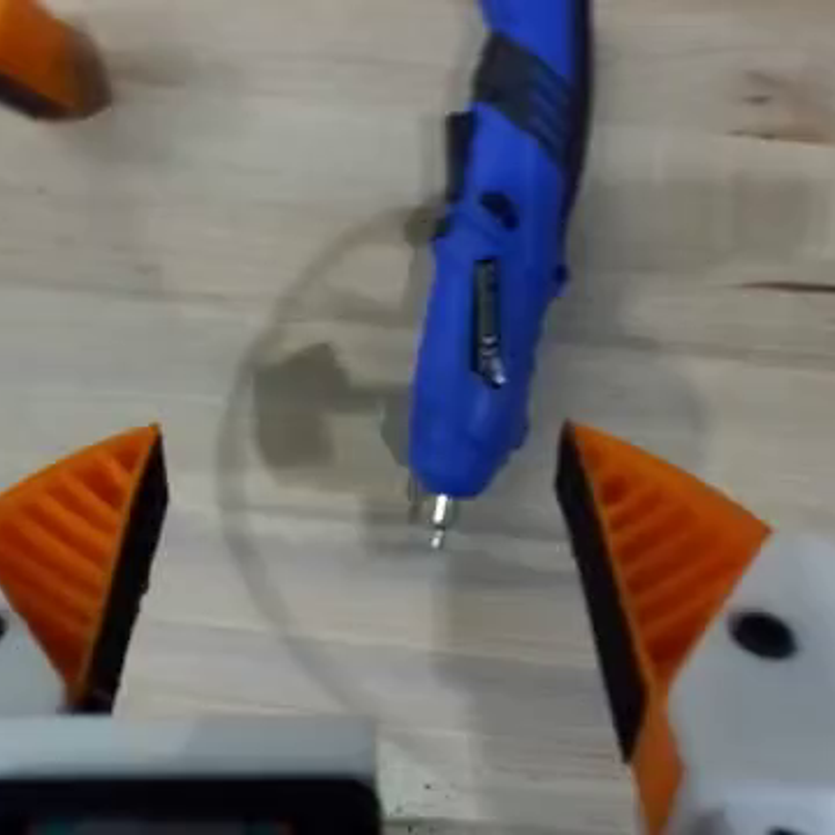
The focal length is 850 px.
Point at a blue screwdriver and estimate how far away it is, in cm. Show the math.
Location: (516, 138)
Edge pixels: (435, 263), (564, 280)
Size in pixels = sqrt((564 - 435)^2 + (280 - 263)^2) = 130 px
Actual size: about 5.2 cm
Depth = focal length * actual size / size in pixels = 850 * 5.2 / 130 = 34.0 cm
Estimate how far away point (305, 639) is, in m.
0.386
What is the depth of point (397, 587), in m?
0.381
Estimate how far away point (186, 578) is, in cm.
38.4
